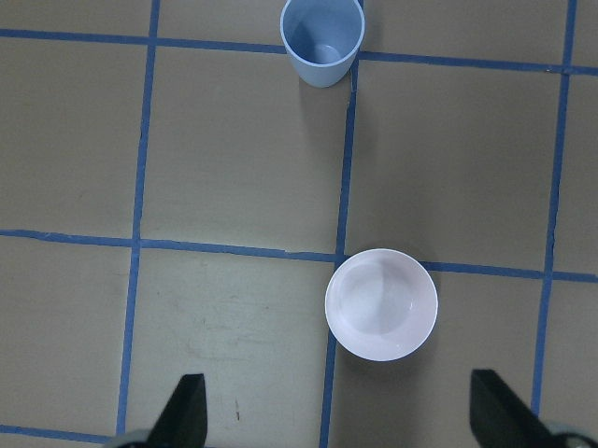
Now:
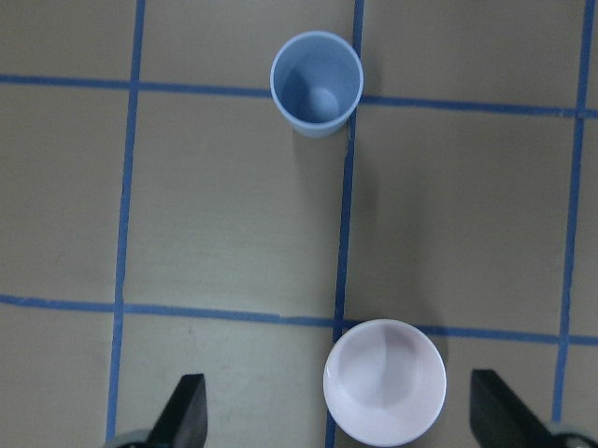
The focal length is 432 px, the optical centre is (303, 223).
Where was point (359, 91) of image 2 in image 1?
[361, 34]
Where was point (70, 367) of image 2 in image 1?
[90, 298]
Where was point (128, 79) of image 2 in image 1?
[146, 36]
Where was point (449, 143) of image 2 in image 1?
[443, 93]
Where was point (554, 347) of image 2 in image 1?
[539, 282]
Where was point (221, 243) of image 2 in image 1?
[232, 183]
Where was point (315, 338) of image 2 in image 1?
[318, 272]
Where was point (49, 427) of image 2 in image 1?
[68, 354]
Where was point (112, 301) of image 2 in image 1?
[130, 237]
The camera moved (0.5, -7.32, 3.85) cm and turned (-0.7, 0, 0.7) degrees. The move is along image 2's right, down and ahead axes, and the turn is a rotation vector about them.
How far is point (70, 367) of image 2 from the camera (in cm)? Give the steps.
Match in image 1: (90, 298)
Lens distortion: small
Without the rotation = (90, 298) rotated by (0.7, 0, -0.7) degrees = (91, 295)
Parallax in y = 295 - 367 = -72 px
Pixels from centre = 295 - 223 = 72 px
Depth = (focal length * move down - pixels from centre * move ahead) / parallax = (432 * (-7.32) - 72 * 3.85) / (-72) = (-3162.24 - 277.2) / (-72) = -3439.44 / (-72) = 47.8 cm
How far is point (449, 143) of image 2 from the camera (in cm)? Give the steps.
Match in image 1: (443, 93)
Lens distortion: small
Without the rotation = (443, 93) rotated by (0.7, 0, -0.7) degrees = (442, 86)
Parallax in y = 86 - 143 = -57 px
Pixels from centre = 86 - 223 = -137 px
Depth = (focal length * move down - pixels from centre * move ahead) / parallax = (432 * (-7.32) - (-137) * 3.85) / (-57) = (-3162.24 - (-527.45)) / (-57) = -2634.79 / (-57) = 46.2 cm
